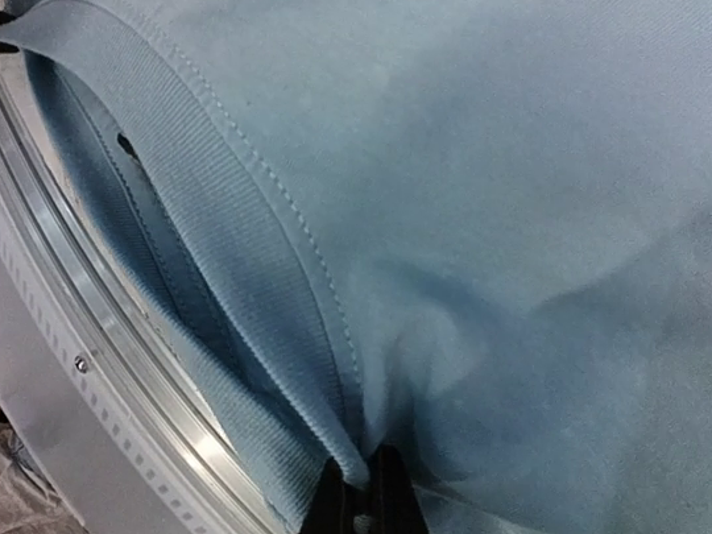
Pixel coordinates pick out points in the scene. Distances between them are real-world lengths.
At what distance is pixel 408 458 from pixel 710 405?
0.07 m

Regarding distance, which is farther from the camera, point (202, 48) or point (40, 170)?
point (40, 170)

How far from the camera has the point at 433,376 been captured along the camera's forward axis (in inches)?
3.76

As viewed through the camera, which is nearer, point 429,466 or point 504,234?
point 504,234

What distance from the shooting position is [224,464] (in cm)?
16.6

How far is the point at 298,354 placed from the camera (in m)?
0.10

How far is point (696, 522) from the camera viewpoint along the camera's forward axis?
0.245 ft

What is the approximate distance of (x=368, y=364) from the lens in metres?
0.10

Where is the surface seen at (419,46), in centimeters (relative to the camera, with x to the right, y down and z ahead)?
(1.2, -4.0, 7.6)

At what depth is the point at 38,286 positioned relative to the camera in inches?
8.44

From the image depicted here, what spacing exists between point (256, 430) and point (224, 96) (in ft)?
0.26

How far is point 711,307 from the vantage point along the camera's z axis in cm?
6.4

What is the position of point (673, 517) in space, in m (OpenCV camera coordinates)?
(0.074, 0.060, 0.078)

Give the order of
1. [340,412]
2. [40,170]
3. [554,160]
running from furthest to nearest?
[40,170] → [340,412] → [554,160]

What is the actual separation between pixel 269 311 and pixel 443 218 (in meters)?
0.04

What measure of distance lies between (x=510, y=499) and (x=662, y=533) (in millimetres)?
41

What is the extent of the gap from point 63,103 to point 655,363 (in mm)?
185

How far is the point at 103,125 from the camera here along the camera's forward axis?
0.411 ft

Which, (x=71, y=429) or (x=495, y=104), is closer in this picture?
(x=495, y=104)

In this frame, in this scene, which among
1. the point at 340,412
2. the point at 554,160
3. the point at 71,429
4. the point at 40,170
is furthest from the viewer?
the point at 71,429

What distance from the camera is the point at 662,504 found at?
0.08 m

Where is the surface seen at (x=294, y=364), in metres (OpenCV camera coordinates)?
(-0.013, 0.021, 0.097)

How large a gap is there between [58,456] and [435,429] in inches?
17.04
